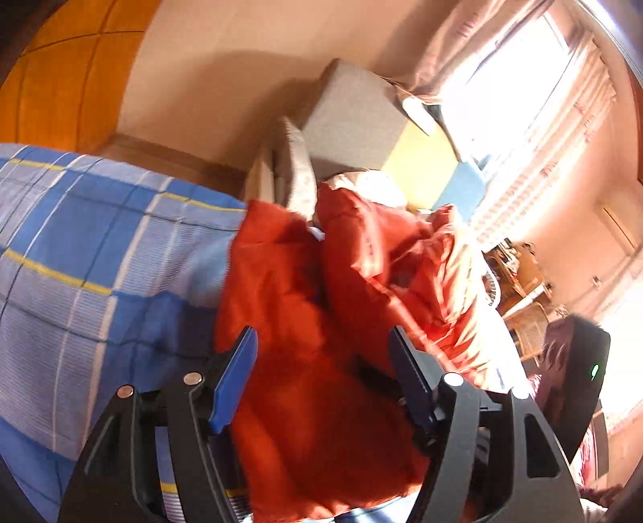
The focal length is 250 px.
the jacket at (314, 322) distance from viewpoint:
6.8 in
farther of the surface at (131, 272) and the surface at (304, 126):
the surface at (304, 126)
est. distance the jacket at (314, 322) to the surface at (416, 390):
4.1 in
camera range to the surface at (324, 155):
34.3 in
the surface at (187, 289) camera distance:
7.9 in
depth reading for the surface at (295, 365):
6.0 in
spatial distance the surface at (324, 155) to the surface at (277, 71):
20.3 in
